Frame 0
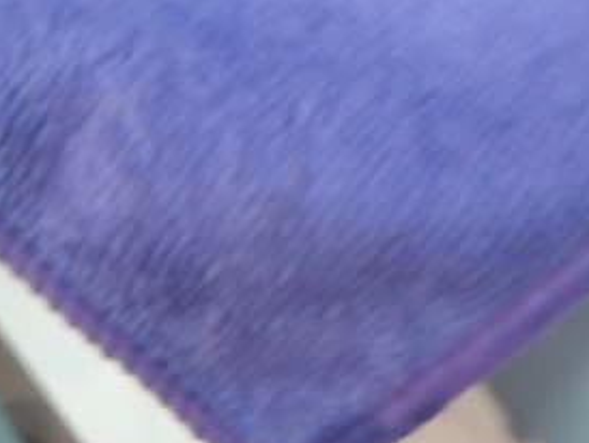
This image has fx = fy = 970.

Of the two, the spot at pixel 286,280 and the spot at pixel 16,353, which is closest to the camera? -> the spot at pixel 286,280
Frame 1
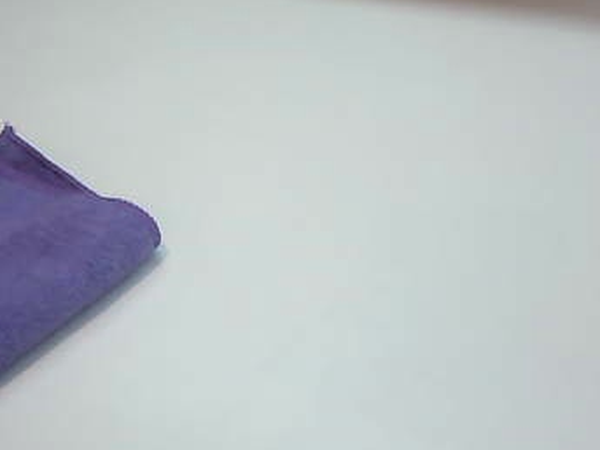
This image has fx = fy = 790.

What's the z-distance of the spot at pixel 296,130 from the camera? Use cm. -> approx. 45.2 cm
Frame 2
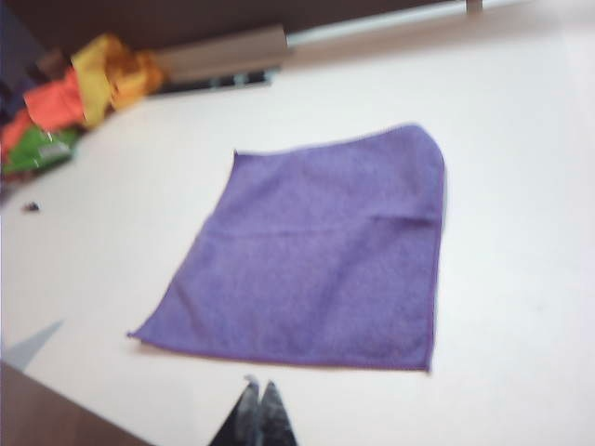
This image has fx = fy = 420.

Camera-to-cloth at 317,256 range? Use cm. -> approx. 42.7 cm
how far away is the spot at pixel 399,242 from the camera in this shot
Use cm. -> approx. 39.8 cm
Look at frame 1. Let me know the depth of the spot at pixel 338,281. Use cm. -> approx. 35.0 cm
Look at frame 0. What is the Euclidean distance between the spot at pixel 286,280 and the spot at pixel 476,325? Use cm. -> approx. 2.5 cm
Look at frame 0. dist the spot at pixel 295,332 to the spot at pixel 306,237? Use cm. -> approx. 1.3 cm
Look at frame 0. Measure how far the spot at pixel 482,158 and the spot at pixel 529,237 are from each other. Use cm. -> approx. 1.2 cm
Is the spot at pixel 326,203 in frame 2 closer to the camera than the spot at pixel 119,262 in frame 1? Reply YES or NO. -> NO
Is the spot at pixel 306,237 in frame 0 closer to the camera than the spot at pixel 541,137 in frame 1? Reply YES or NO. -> YES
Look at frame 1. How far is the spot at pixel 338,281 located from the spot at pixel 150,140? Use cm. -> approx. 15.9 cm
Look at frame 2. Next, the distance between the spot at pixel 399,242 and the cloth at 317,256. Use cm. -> approx. 8.3 cm
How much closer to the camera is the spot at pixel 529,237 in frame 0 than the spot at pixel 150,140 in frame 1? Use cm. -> 32.2 cm
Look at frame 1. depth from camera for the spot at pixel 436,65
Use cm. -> approx. 50.9 cm
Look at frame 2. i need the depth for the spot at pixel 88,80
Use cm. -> approx. 90.0 cm
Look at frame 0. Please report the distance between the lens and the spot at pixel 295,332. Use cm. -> approx. 12.9 cm
